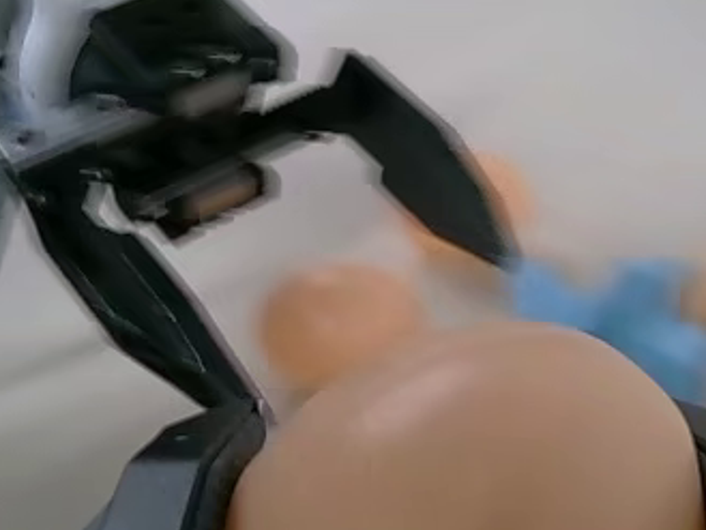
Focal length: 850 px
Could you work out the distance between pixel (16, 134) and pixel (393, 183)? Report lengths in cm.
9.2
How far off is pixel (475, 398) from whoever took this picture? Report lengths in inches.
2.9
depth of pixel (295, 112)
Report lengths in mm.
223
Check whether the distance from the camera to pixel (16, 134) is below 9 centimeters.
no
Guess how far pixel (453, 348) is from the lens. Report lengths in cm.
8.1
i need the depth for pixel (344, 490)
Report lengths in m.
0.070
